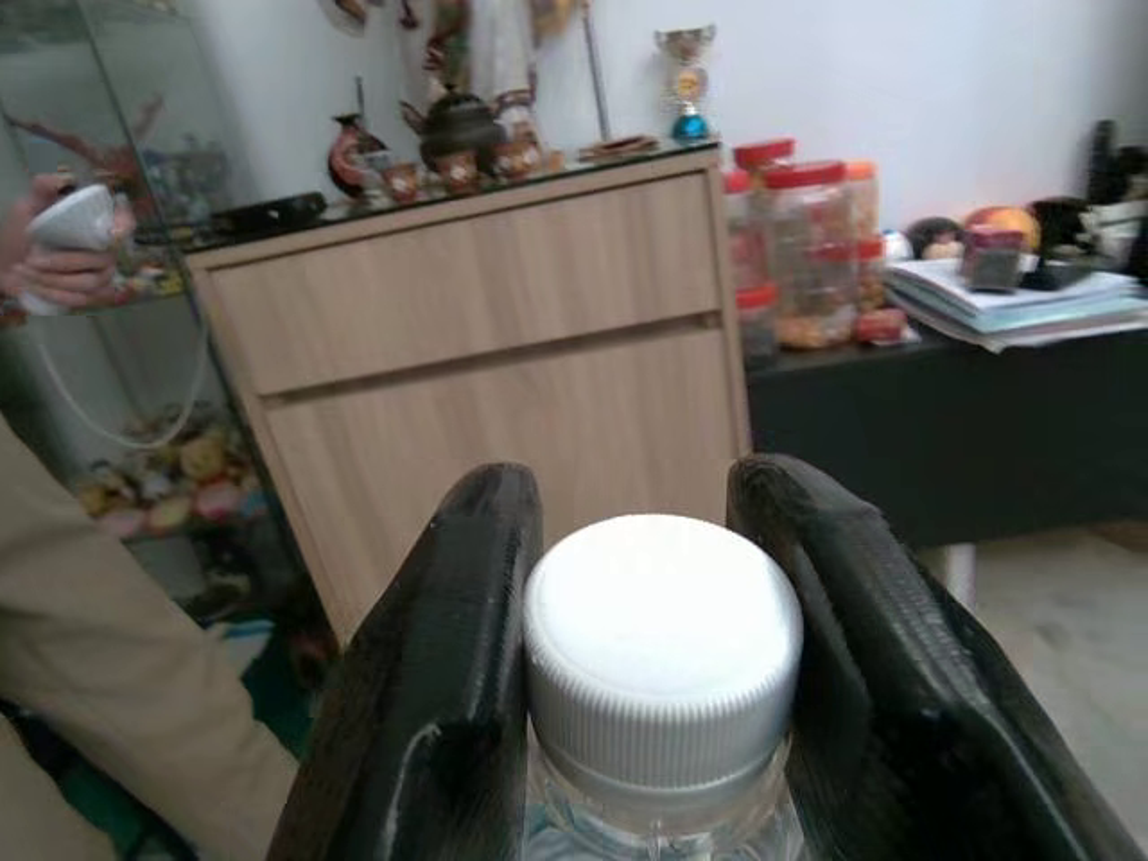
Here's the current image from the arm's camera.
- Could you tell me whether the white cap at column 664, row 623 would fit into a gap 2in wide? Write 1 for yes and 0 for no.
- 1
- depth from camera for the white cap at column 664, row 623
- Roughly 2.8in
